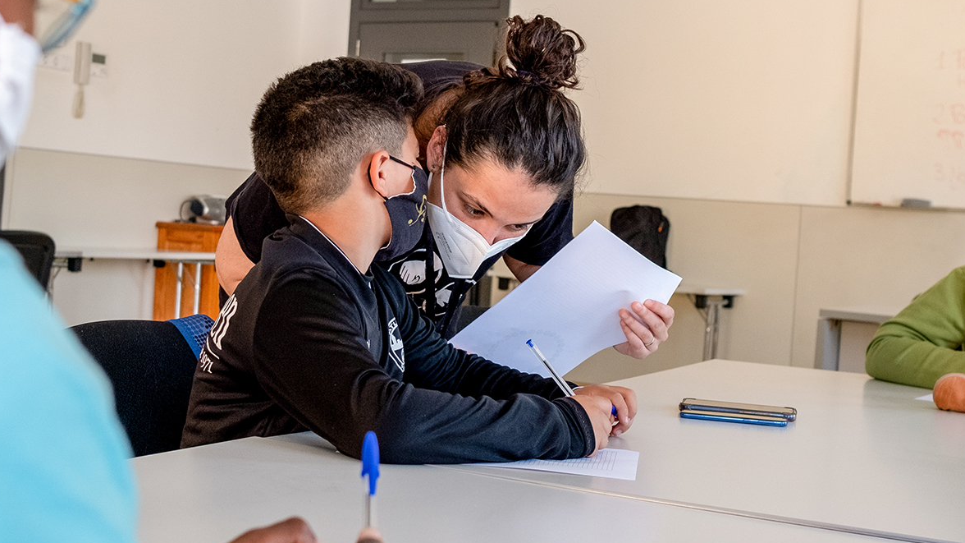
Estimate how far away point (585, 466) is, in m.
1.478
